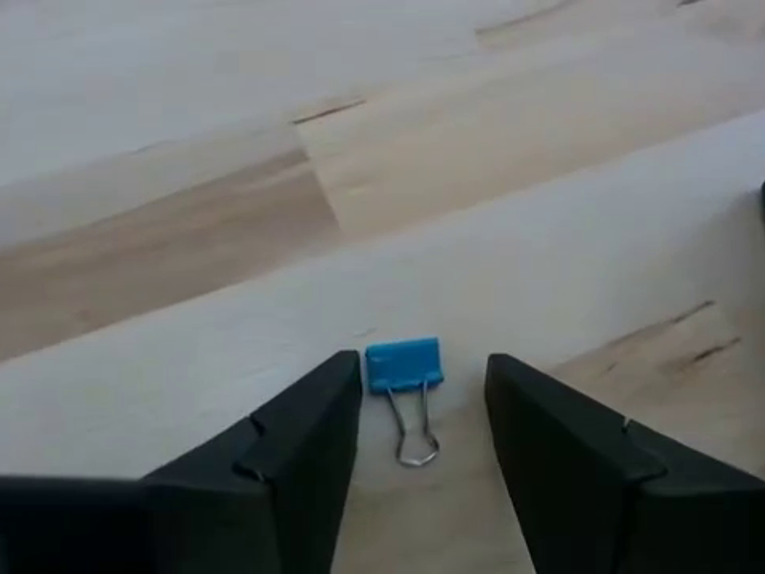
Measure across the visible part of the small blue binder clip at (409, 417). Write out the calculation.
Physical size ≈ 2.5 cm
Edge pixels: (400, 341), (416, 466)
Size in the image = sqrt((416 - 400)^2 + (466 - 341)^2) = 126 px
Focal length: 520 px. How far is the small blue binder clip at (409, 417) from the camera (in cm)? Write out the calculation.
Distance = focal length * physical size / size in the image = 520 * 2.5 / 126 = 10.3 cm
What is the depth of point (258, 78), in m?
0.132
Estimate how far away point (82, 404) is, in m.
0.101
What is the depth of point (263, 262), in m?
0.114
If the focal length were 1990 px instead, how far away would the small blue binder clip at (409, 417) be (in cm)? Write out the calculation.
Distance = focal length * physical size / size in the image = 1990 * 2.5 / 126 = 39.5 cm
